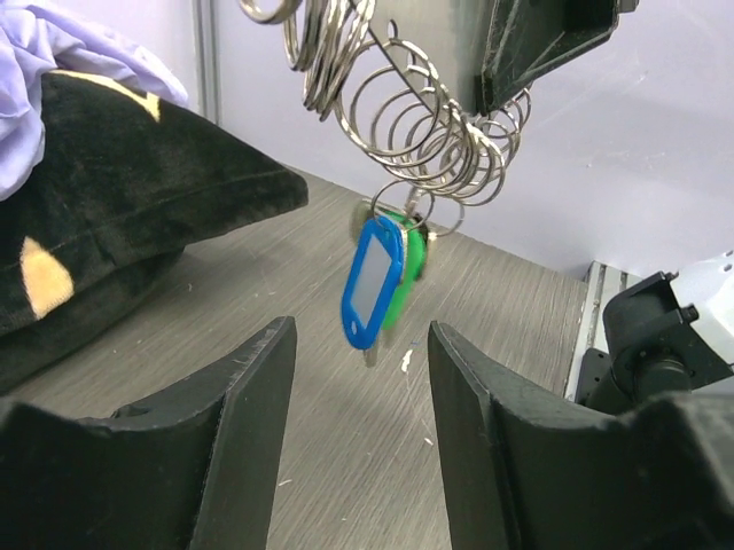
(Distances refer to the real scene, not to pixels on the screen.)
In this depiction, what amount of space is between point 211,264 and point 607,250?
0.55m

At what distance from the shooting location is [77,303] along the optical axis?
0.35 meters

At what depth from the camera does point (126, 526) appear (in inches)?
2.03

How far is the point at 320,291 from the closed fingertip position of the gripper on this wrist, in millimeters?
372

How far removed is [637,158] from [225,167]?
508 mm

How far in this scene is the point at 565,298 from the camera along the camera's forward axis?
58.1cm

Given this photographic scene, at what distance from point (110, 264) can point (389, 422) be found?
0.27 m

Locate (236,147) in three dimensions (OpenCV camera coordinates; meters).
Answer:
(-0.121, -0.121, 0.417)

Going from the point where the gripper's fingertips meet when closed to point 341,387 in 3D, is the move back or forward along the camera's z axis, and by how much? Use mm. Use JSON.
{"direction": "forward", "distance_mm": 265}

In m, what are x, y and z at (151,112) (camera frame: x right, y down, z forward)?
(-0.179, -0.136, 0.370)

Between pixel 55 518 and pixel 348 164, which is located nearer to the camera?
pixel 55 518

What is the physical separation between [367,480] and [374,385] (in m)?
0.09

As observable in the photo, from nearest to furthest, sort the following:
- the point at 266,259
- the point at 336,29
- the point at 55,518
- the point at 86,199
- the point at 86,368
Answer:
the point at 55,518, the point at 336,29, the point at 86,199, the point at 86,368, the point at 266,259

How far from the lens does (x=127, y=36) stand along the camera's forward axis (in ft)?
2.21

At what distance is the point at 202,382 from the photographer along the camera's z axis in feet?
0.29

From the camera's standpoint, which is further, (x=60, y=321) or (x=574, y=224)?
(x=574, y=224)

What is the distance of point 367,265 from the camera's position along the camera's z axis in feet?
0.50

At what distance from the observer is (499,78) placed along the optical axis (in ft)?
0.41

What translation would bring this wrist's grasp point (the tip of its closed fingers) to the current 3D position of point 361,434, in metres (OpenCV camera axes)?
(-0.002, 0.116, 0.229)

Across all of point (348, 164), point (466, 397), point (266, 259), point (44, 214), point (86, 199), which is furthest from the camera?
point (348, 164)

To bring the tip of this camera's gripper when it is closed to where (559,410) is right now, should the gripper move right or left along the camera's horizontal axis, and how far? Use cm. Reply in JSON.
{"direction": "right", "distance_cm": 3.4}

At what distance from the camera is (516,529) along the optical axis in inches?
2.75

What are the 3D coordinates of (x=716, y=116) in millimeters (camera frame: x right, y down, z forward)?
(405, -187, 517)

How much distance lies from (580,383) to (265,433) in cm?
43.2

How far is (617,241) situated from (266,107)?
2.017 feet

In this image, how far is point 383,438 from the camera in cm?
38.0

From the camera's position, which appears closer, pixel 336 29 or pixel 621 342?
pixel 336 29
